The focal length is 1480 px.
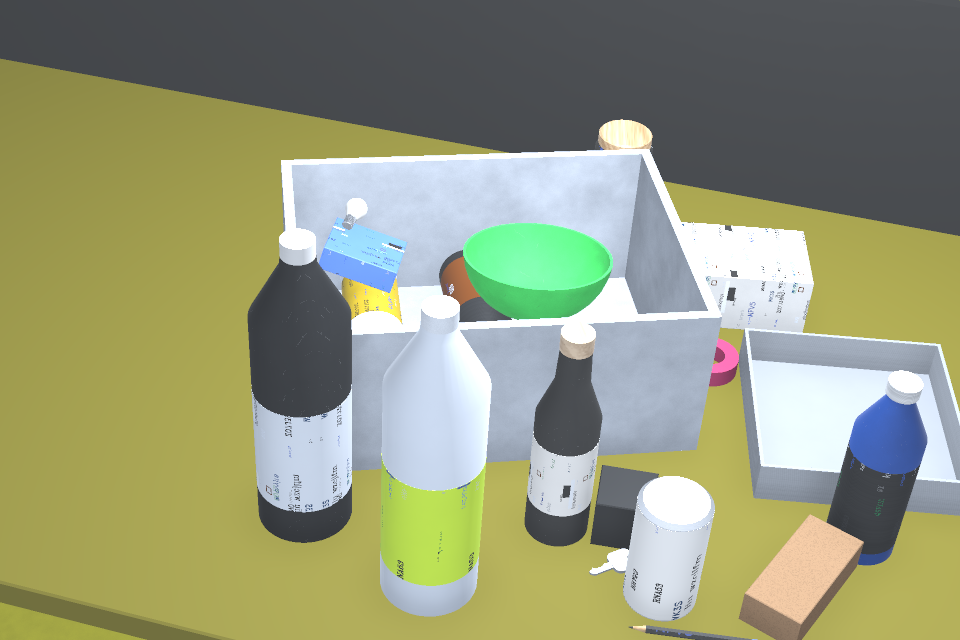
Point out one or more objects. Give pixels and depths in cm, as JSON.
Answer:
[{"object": "bottle", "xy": [301, 396], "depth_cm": 125.3}]

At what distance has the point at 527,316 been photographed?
1476mm

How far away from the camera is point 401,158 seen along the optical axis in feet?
5.172

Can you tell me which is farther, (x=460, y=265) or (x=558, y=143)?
(x=558, y=143)

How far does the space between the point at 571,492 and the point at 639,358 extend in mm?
154

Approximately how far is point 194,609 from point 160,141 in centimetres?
79.0

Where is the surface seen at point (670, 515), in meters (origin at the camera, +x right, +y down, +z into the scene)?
(0.160, 0.165, 1.244)

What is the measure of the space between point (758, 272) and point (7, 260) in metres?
0.845

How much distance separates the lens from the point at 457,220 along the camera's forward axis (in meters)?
1.629

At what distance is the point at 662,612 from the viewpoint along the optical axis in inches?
51.13

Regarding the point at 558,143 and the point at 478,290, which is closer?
the point at 478,290

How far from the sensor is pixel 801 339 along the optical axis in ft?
5.190

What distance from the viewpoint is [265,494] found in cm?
134.5

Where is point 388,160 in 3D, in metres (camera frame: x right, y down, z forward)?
(-0.097, -0.170, 1.572)

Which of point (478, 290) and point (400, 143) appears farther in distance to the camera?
point (400, 143)

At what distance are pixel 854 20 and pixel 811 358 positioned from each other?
1.403 feet

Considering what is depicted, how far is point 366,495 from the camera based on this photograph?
55.72 inches

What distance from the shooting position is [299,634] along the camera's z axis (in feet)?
4.195
